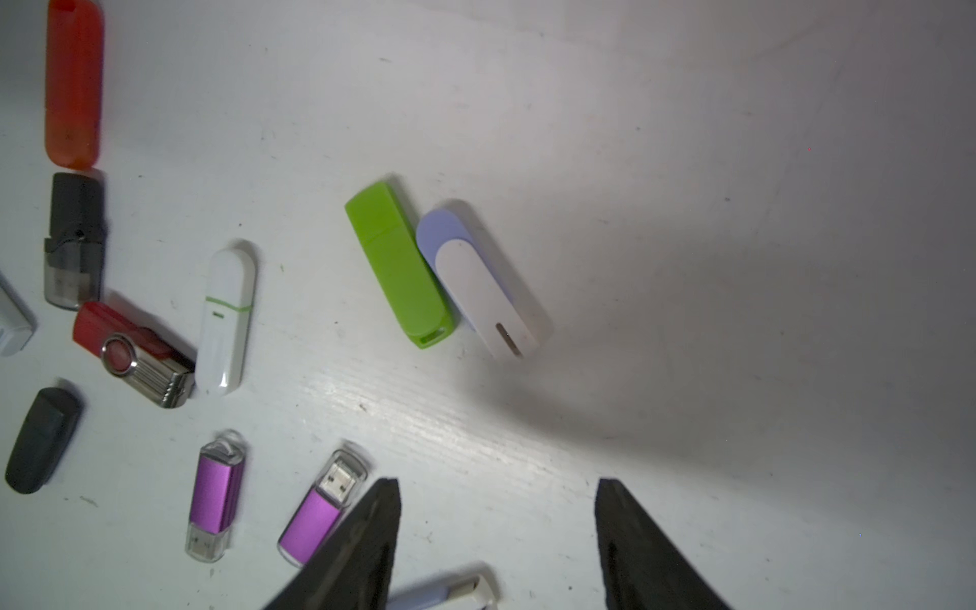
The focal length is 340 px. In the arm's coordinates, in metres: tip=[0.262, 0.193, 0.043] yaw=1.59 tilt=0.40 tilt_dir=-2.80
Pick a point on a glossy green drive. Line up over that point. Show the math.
Glossy green drive: at (398, 264)
Where the gripper would land: (501, 434)
Gap right in the picture ≈ -0.037 m
Gap up in the picture ≈ 0.061 m
Picture right, in the arm's axes = (cos(yaw), sin(yaw)) = (cos(1.59), sin(1.59)) = (-0.019, 1.000)
Picture up, in the arm's axes = (-sin(yaw), cos(yaw)) = (-1.000, -0.019)
Move = gap right × picture right + gap up × picture up = -0.037 × (-0.019, 1.000) + 0.061 × (-1.000, -0.019) = (-0.060, -0.038) m
Target = tip + move = (0.262, 0.193) + (-0.060, -0.038) = (0.202, 0.155) m
Distance to move = √((-0.060)² + (-0.038)²) = 0.071 m
Lined up before moving (within 0.02 m)? 0.071 ≥ 0.02, so no
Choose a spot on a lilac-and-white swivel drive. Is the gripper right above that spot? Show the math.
Lilac-and-white swivel drive: at (483, 280)
Where the gripper would land: (501, 434)
Gap right in the picture ≈ -0.007 m
Gap up in the picture ≈ 0.056 m
Picture right, in the arm's axes = (cos(yaw), sin(yaw)) = (cos(1.59), sin(1.59)) = (-0.019, 1.000)
Picture up, in the arm's axes = (-sin(yaw), cos(yaw)) = (-1.000, -0.019)
Move = gap right × picture right + gap up × picture up = -0.007 × (-0.019, 1.000) + 0.056 × (-1.000, -0.019) = (-0.056, -0.008) m
Target = tip + move = (0.262, 0.193) + (-0.056, -0.008) = (0.206, 0.185) m
Distance to move = √((-0.056)² + (-0.008)²) = 0.057 m
Lined up (within 0.02 m)? 0.057 ≥ 0.02, so no
